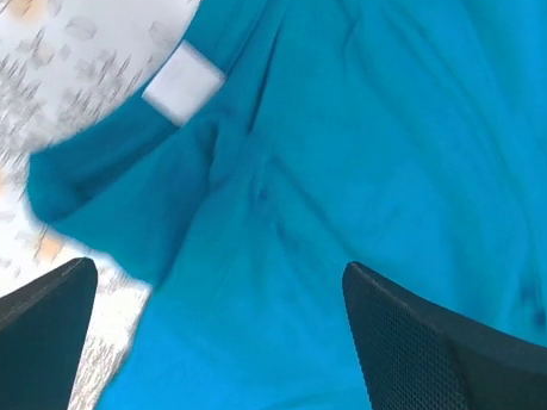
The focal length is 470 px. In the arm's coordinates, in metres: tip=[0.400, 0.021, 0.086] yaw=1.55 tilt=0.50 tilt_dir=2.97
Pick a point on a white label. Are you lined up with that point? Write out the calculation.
White label: pixel (187, 80)
Spot straight below the gripper: (205, 199)
Offset right in the image ≈ -0.007 m
Offset up in the image ≈ 0.053 m
Image right, in the arm's axes = (cos(yaw), sin(yaw)) = (cos(1.55), sin(1.55)) = (0.021, 1.000)
Image up, in the arm's axes = (-sin(yaw), cos(yaw)) = (-1.000, 0.021)
Move = offset right × image right + offset up × image up = -0.007 × (0.021, 1.000) + 0.053 × (-1.000, 0.021) = (-0.053, -0.006) m
Goal = tip + move = (0.400, 0.021) + (-0.053, -0.006) = (0.347, 0.015) m
Length of the move = √((-0.053)² + (-0.006)²) = 0.053 m
Lined up (within 0.02 m)? 0.053 ≥ 0.02, so no
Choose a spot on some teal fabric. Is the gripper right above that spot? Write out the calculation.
Teal fabric: pixel (408, 122)
Spot straight below the gripper: (205, 199)
Offset right in the image ≈ 0.088 m
Offset up in the image ≈ 0.035 m
Image right, in the arm's axes = (cos(yaw), sin(yaw)) = (cos(1.55), sin(1.55)) = (0.021, 1.000)
Image up, in the arm's axes = (-sin(yaw), cos(yaw)) = (-1.000, 0.021)
Move = offset right × image right + offset up × image up = 0.088 × (0.021, 1.000) + 0.035 × (-1.000, 0.021) = (-0.033, 0.089) m
Goal = tip + move = (0.400, 0.021) + (-0.033, 0.089) = (0.367, 0.110) m
Length of the move = √((-0.033)² + 0.089²) = 0.095 m
Lined up (within 0.02 m)? 0.095 ≥ 0.02, so no
